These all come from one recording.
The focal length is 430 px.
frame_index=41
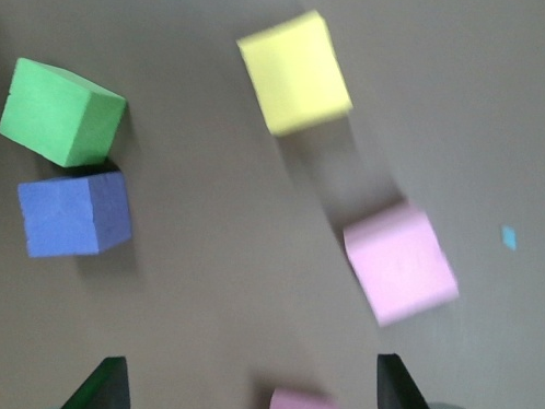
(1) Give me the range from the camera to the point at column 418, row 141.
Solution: 33.9 cm
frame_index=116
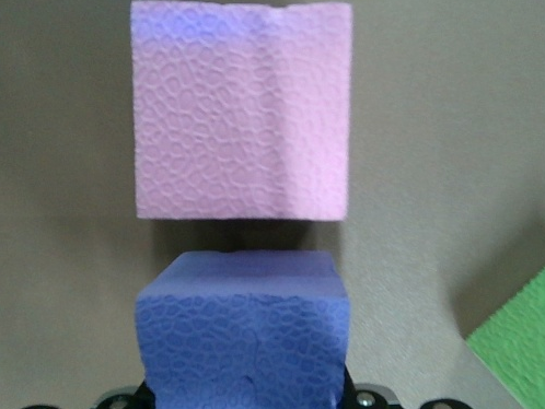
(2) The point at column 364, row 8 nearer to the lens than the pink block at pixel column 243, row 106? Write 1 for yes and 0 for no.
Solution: 0
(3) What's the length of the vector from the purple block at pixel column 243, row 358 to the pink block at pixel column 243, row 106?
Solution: 6.8 cm
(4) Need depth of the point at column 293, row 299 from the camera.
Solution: 11.0 cm
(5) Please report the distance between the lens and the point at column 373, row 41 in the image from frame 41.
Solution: 33.2 cm
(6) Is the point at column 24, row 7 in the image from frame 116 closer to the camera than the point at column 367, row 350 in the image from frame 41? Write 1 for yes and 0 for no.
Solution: 1
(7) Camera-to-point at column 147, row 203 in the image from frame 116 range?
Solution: 12.2 cm
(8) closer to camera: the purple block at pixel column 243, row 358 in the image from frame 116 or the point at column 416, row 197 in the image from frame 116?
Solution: The purple block at pixel column 243, row 358 in the image from frame 116
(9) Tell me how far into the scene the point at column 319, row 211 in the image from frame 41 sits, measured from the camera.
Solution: 35.7 cm
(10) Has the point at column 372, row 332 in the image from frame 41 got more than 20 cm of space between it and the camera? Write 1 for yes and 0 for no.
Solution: 1
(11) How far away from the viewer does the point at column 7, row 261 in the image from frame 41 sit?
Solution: 39.8 cm
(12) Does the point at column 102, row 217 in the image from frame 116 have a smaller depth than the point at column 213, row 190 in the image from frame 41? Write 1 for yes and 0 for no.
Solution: 1
